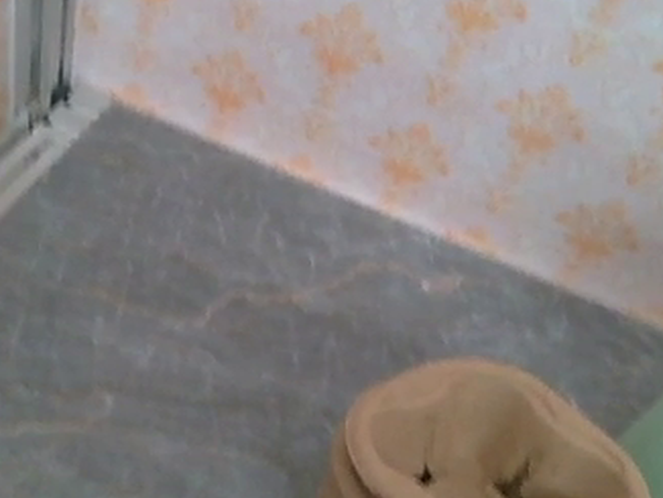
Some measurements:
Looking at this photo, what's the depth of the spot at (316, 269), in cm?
~53.0 centimetres
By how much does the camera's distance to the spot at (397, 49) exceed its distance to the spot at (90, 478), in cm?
~16.2 centimetres
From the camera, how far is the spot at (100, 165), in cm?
~54.2 centimetres
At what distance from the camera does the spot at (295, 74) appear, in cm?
~57.2 centimetres
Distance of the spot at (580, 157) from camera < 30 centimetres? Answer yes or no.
no
